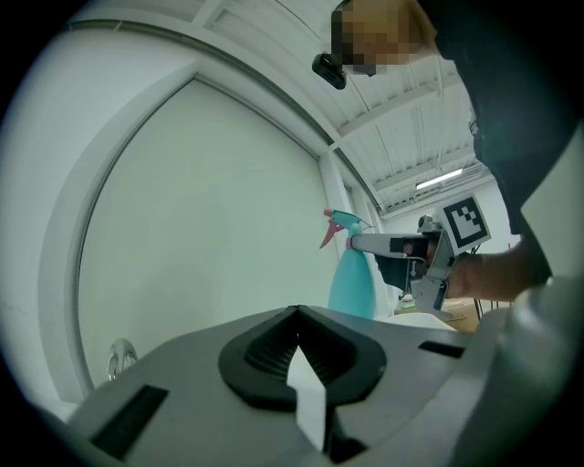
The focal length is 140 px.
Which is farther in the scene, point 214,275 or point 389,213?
point 389,213

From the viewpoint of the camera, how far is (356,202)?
2.24m

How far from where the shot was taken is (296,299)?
0.70 meters

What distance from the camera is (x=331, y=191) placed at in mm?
1416

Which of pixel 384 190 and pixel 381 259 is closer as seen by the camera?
pixel 381 259

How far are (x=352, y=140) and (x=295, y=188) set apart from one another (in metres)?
1.49

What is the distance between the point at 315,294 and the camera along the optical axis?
0.83 m

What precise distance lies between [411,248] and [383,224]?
4.34 meters

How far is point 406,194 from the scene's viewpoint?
3.02 m

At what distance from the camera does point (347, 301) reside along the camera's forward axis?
0.602 feet

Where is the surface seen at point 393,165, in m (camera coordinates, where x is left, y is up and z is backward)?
(-1.917, 1.352, -2.150)

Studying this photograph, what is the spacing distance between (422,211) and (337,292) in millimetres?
4522

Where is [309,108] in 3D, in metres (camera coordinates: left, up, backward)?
(-0.158, 1.295, -1.109)

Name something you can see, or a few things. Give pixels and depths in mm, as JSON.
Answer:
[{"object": "bottle", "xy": [352, 284], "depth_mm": 186}]

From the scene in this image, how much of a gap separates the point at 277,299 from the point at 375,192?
304.6 centimetres

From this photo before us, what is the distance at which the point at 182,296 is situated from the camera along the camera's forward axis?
1.144 ft

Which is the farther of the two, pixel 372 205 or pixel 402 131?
pixel 372 205

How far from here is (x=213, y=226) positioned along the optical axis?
0.50 meters
